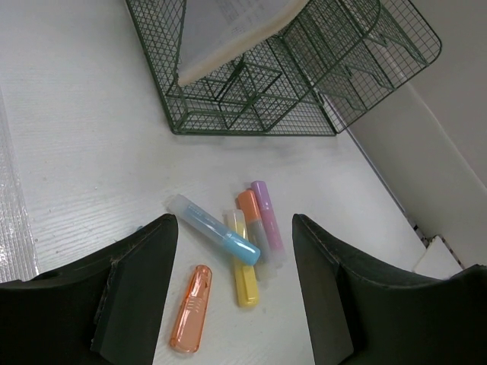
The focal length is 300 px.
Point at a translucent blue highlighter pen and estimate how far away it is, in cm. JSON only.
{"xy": [186, 211], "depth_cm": 33.5}
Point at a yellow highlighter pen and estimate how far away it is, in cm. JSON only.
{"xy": [247, 290], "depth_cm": 33.0}
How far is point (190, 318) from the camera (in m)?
0.284
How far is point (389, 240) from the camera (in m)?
0.568
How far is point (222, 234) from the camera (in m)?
0.334
